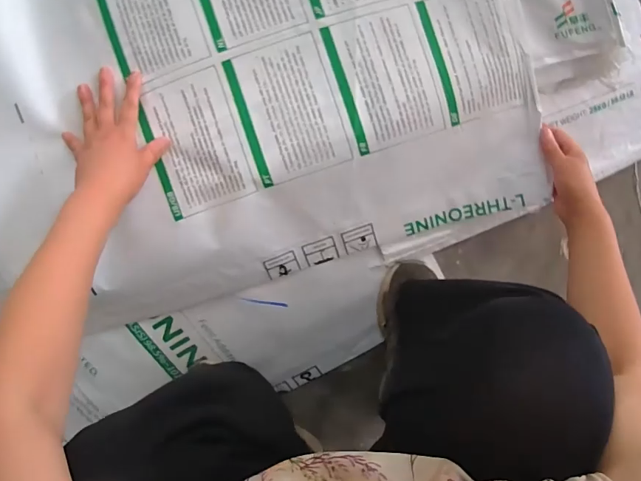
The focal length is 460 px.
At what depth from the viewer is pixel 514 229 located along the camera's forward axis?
620mm

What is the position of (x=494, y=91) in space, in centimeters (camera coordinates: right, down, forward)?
(22.0, -18.6, 52.4)

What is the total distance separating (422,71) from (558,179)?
216 mm

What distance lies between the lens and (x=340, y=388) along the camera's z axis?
701mm

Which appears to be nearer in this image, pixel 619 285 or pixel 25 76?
pixel 619 285

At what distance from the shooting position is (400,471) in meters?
0.256

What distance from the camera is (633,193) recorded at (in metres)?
0.632

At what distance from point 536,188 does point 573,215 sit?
88 mm

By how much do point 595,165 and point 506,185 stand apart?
195 millimetres

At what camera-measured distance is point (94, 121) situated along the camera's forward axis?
479 millimetres

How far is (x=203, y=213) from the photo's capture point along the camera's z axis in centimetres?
55.3

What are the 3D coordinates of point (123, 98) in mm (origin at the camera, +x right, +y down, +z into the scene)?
(-238, -169, 492)

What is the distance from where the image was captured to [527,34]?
19.49 inches

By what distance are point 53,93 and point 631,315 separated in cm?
72.3

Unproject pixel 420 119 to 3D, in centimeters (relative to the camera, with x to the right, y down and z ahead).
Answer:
(12.2, -14.7, 53.0)

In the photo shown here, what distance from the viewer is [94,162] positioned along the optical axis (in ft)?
1.460

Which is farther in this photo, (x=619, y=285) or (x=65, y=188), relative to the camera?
(x=65, y=188)

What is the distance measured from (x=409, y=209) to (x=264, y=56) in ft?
0.887

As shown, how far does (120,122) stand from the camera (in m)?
0.482

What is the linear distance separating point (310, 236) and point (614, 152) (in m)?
0.499
